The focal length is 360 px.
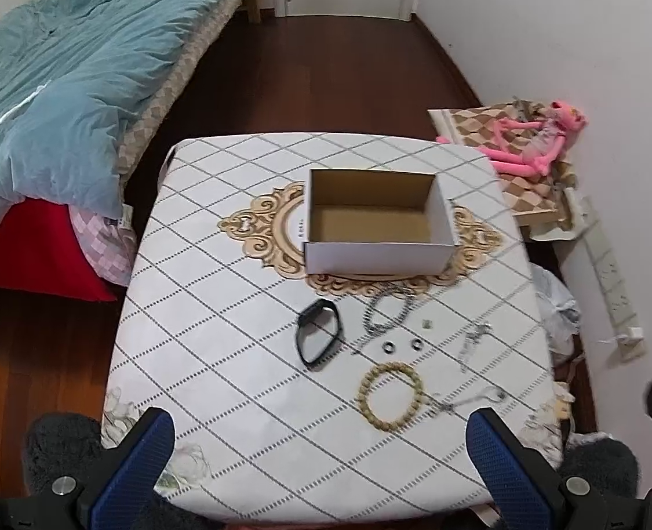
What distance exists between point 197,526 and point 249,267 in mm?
315

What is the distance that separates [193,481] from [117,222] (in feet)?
1.502

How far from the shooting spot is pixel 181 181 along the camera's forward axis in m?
0.529

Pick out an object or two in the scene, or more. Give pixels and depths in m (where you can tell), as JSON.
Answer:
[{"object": "blue quilt", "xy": [43, 104], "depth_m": 0.424}, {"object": "wooden bead bracelet", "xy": [391, 398]}, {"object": "patterned table", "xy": [258, 423], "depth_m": 0.346}, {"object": "black band", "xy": [317, 340]}, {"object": "pink plush toy", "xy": [536, 139], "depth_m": 0.837}, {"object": "silver chain bracelet", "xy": [388, 311]}]

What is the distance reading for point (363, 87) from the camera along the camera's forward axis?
4.856 feet

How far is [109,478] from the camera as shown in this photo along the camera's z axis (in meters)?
0.062

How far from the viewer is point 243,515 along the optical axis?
0.296 metres

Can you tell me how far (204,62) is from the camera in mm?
1625

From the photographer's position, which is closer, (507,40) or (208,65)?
(507,40)

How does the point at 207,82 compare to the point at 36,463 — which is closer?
the point at 36,463

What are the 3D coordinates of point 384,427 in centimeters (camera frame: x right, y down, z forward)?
(6.3, 17.1, 34.6)

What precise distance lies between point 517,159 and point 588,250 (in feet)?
1.080

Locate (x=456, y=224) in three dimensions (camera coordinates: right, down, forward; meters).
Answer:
(0.192, -0.063, 0.498)

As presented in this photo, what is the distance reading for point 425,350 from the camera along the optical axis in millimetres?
395

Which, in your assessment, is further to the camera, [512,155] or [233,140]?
[512,155]

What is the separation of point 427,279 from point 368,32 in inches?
82.09

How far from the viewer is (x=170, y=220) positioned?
48.6 centimetres

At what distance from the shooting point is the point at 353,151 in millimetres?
570
